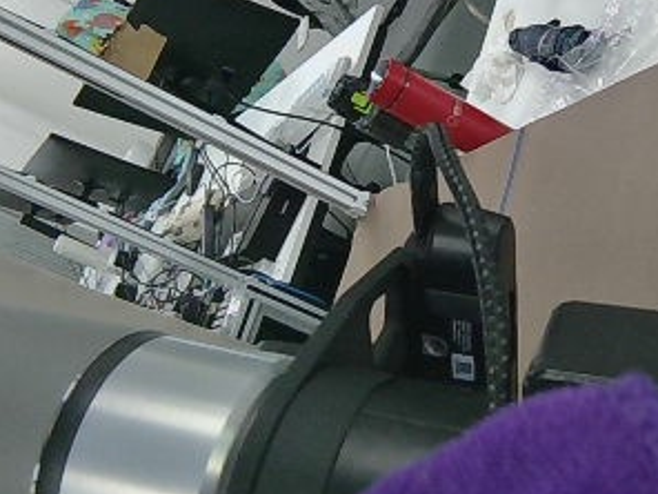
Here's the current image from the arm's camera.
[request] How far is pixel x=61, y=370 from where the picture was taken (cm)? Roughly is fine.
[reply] 30 centimetres or so.
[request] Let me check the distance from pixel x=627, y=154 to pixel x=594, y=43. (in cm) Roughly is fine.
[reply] Roughly 36 centimetres.
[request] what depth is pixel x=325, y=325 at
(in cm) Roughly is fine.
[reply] That's 29 centimetres.
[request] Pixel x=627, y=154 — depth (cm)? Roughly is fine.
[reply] Estimated at 98 centimetres.
